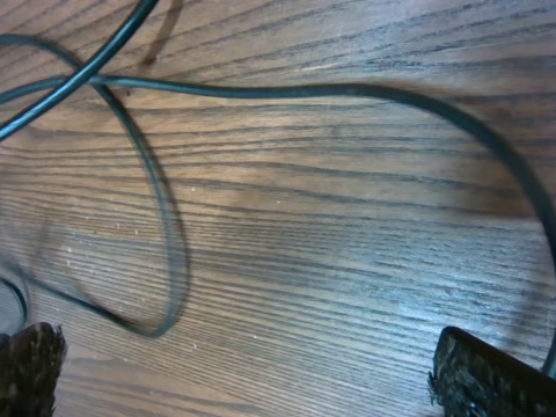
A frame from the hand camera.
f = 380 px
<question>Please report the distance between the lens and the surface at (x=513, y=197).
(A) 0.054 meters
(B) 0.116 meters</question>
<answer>B</answer>
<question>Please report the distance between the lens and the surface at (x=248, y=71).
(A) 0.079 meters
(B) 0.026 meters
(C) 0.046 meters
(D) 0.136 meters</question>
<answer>D</answer>
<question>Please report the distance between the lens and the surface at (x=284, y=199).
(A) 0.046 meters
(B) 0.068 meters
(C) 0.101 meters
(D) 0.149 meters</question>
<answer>D</answer>
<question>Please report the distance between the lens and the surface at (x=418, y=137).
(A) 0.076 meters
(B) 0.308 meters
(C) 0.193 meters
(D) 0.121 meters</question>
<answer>D</answer>
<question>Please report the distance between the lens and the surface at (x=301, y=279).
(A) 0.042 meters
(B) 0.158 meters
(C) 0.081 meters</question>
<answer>B</answer>
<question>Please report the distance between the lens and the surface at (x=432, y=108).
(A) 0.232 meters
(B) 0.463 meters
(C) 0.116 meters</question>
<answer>C</answer>
